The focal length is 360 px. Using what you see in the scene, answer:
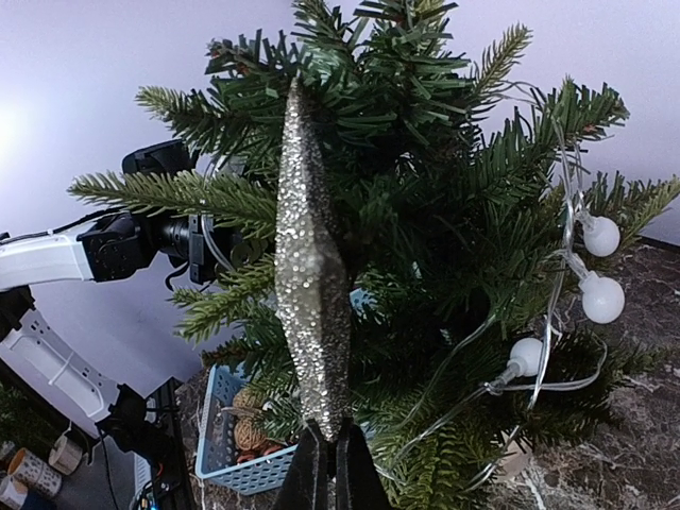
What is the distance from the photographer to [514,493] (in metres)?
0.260

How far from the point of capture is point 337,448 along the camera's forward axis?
8.2 cm

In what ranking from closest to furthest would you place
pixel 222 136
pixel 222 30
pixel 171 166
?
1. pixel 222 136
2. pixel 171 166
3. pixel 222 30

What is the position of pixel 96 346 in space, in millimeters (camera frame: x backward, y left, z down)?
(-642, 494, 192)

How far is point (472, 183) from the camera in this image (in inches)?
4.99

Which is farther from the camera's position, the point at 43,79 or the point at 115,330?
the point at 115,330

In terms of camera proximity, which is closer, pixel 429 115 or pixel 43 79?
pixel 429 115

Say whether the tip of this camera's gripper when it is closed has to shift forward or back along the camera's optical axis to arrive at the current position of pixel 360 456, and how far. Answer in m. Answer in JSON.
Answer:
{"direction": "back", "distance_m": 0.019}

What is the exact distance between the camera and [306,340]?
82 millimetres

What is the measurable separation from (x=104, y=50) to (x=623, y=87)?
821 mm

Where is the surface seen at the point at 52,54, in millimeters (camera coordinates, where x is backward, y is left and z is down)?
(-467, 517, -373)

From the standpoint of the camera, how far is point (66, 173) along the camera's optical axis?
1.785 ft

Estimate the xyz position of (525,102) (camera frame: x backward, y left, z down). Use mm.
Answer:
(-449, -286, -224)

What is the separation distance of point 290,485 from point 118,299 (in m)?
0.718

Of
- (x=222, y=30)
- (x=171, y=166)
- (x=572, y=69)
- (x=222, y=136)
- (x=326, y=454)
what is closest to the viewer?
(x=326, y=454)

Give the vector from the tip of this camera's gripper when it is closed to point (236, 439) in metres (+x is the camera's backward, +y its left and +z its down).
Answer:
(-0.345, 0.127, 0.196)

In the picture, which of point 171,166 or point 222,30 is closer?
point 171,166

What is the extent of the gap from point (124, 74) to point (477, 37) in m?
0.611

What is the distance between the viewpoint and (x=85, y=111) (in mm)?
531

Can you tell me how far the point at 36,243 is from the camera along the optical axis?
0.330m

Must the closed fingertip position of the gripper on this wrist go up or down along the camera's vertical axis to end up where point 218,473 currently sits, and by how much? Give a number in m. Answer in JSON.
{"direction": "down", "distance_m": 0.197}

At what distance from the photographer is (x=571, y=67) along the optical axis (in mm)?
352

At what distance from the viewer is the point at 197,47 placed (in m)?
0.596

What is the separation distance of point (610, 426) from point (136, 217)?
0.535m

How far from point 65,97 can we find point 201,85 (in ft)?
0.884

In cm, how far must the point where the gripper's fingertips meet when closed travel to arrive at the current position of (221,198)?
9.1

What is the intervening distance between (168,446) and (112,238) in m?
0.400
